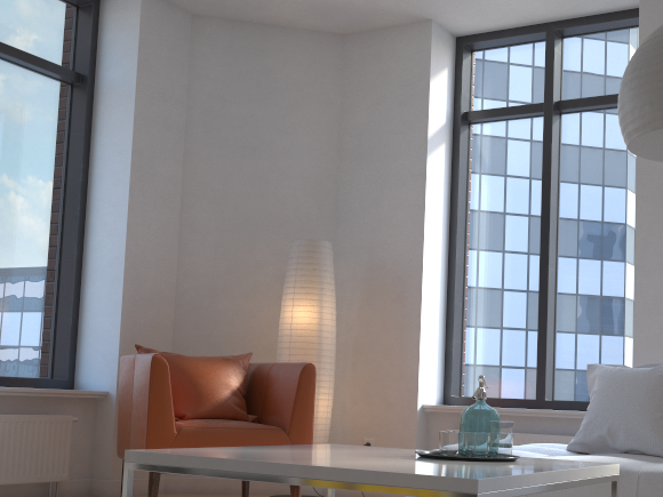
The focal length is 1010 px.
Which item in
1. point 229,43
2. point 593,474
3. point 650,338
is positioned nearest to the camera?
point 593,474

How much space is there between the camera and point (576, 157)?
20.5ft

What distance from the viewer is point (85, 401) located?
5829 mm

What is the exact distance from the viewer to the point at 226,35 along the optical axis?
6.59 m

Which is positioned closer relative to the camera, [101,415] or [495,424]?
[495,424]

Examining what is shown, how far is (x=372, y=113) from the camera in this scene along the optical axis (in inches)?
258

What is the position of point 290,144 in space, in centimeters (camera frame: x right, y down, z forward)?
(-26, -66, 658)

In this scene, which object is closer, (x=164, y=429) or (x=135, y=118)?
(x=164, y=429)

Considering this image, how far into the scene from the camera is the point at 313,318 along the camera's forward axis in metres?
5.92

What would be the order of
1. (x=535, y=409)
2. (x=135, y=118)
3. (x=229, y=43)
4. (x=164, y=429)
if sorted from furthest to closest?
(x=229, y=43) → (x=135, y=118) → (x=535, y=409) → (x=164, y=429)

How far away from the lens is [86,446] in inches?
229

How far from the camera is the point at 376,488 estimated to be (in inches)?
94.7

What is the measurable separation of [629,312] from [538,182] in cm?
101

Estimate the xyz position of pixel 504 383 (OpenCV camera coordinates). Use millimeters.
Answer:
(1084, 844, 6269)

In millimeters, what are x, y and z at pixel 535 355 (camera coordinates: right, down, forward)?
(1260, 663, 6186)

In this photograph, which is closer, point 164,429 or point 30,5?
point 164,429

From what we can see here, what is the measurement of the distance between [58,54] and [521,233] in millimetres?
3027

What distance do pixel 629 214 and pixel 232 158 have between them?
8.12 ft

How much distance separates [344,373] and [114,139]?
6.53 feet

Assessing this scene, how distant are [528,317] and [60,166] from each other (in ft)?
9.83

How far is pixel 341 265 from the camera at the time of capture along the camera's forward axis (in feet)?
21.3

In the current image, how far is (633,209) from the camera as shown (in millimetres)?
5997

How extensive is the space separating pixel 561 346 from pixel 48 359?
10.1 feet
